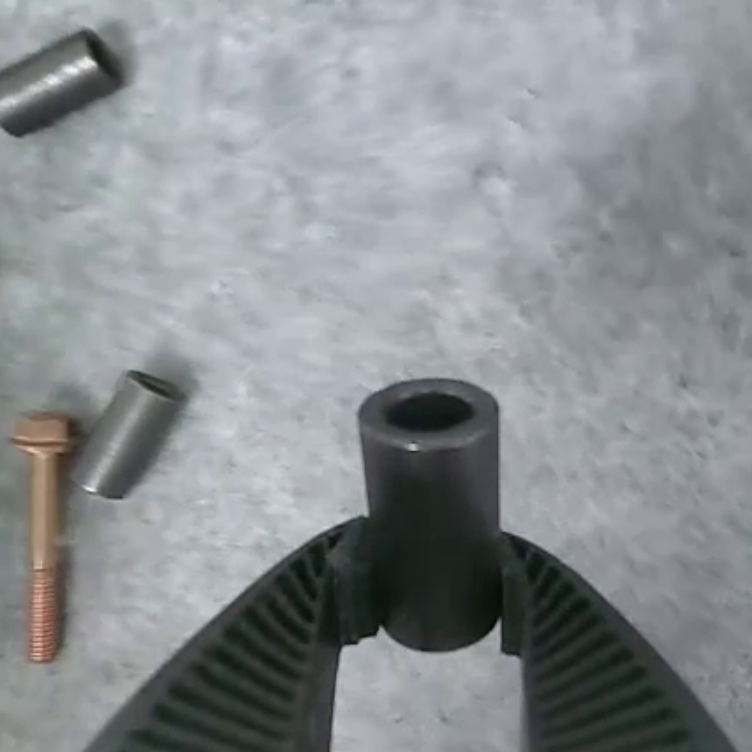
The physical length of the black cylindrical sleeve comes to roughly 41 millimetres.
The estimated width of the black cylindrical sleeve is 19 millimetres.
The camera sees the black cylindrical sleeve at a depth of 108 millimetres.
